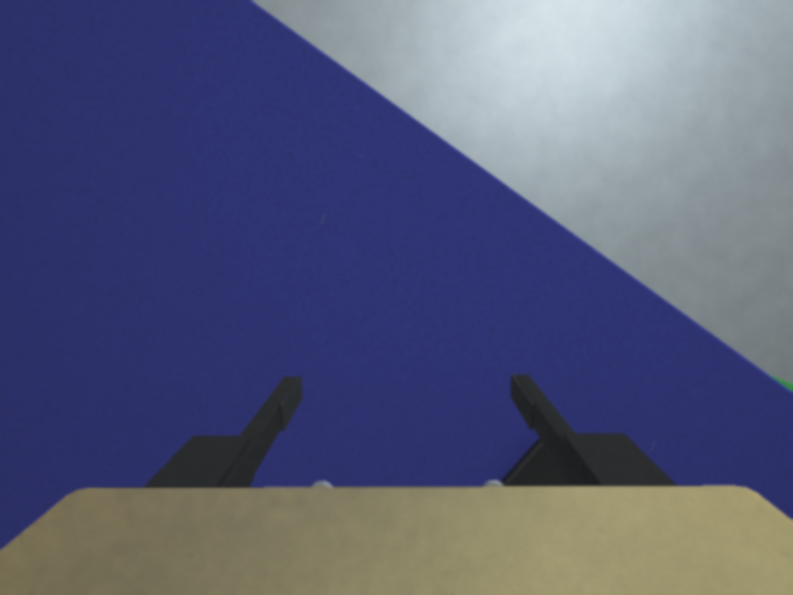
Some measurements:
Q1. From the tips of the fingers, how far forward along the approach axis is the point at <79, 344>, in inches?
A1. Around 4.5 in to go.

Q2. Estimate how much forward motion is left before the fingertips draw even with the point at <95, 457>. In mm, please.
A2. 113 mm from the fingertips.

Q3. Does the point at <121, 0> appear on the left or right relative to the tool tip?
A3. Left, no doubt.

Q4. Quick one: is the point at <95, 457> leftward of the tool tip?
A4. yes

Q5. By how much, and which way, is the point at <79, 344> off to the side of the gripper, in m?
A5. 0.212 m left.

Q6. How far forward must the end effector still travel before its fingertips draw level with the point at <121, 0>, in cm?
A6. 12.1 cm from the fingertips.

